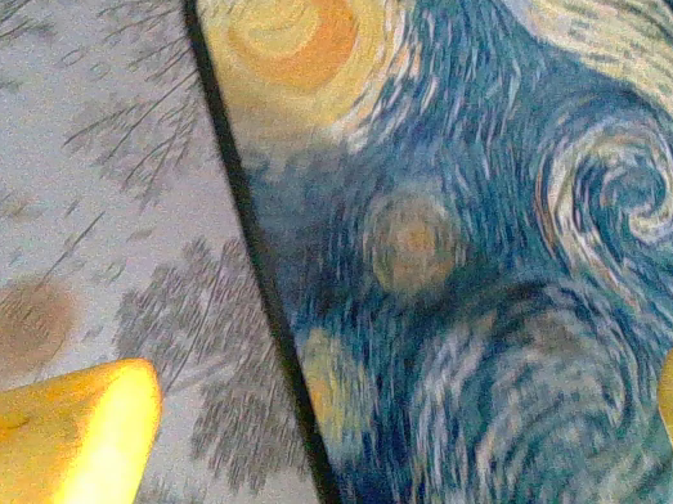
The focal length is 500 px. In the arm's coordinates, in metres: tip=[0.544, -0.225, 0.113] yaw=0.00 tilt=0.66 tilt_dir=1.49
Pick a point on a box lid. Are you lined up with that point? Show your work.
Box lid: pixel (497, 208)
Where the gripper would land if lowered vertically: (407, 378)
Offset right in the image: about 0.018 m
Offset up in the image: about 0.033 m
Image right, in the arm's axes = (cos(yaw), sin(yaw)) = (cos(0.00), sin(0.00)) = (1.000, 0.000)
Image up, in the arm's axes = (-sin(yaw), cos(yaw)) = (0.000, 1.000)
Move = offset right * image right + offset up * image up = 0.018 * (1.000, 0.000) + 0.033 * (0.000, 1.000) = (0.018, 0.033) m
New position = tip + move = (0.544, -0.225) + (0.018, 0.033) = (0.562, -0.192) m
Distance to move = sqrt(0.018^2 + 0.033^2) = 0.038 m
Lined up (within 0.02 m)? 0.038 >= 0.02, so no
